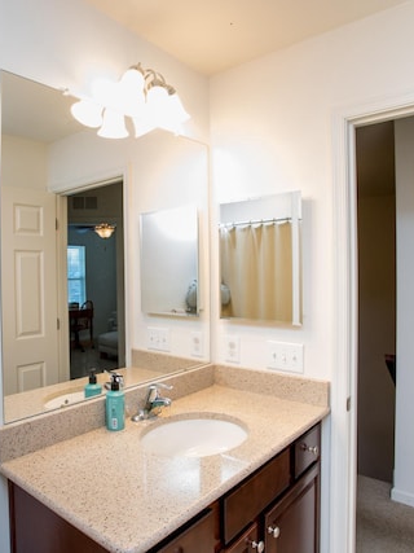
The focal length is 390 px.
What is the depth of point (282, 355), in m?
1.682
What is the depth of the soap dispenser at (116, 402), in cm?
137.2
